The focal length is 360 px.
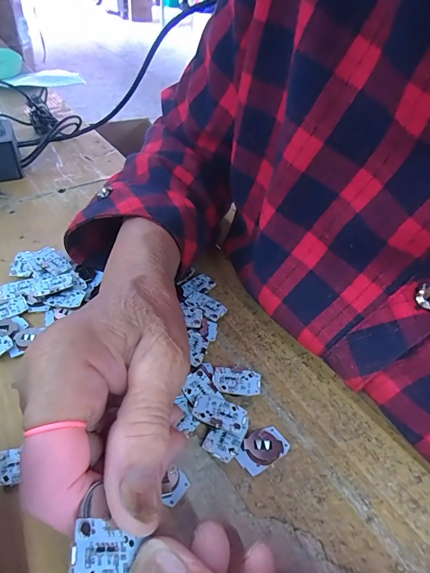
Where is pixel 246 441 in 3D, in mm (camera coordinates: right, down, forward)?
(17, 87, 199)

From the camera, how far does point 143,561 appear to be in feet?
0.35

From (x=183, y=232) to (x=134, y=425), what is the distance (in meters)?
0.15

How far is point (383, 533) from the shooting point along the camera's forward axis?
17.9 centimetres

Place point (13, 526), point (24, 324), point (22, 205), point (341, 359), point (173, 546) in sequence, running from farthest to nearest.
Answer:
point (22, 205), point (24, 324), point (341, 359), point (13, 526), point (173, 546)

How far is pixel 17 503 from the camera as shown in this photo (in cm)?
16.6

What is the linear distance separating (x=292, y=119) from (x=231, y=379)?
155mm

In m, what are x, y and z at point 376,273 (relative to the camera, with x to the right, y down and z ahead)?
(0.087, -0.007, 0.206)

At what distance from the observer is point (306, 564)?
6.52 inches

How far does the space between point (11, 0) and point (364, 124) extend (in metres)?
1.30

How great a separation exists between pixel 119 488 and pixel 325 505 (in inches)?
4.76

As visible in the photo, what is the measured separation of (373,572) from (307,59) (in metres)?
0.24

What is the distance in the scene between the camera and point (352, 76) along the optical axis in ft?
0.61

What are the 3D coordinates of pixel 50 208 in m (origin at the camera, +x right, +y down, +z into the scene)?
(-0.172, -0.081, 0.360)

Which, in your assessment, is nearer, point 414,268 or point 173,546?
point 173,546

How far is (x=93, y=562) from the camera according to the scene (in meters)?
0.10

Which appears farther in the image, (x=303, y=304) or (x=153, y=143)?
(x=153, y=143)

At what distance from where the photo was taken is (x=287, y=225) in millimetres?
228

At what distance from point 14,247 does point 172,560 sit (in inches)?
11.41

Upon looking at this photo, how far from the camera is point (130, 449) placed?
0.396 ft

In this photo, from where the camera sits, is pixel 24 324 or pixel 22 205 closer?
pixel 24 324

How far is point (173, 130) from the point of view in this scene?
1.021ft

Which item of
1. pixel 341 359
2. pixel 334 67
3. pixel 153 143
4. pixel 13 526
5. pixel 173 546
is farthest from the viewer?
pixel 153 143
